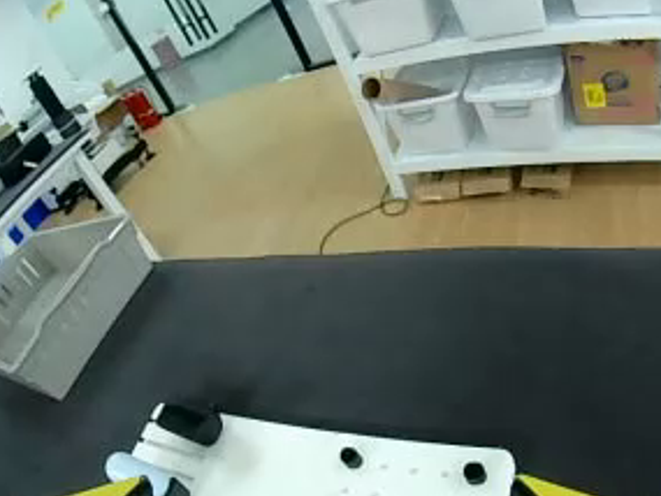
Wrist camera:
| the spot at pixel 636,351 depth (from camera) | 26 cm |
| the spot at pixel 191,353 depth (from camera) | 45 cm |
| the spot at pixel 38,75 depth (from camera) | 299 cm |
| the spot at pixel 562,191 depth (from camera) | 154 cm |
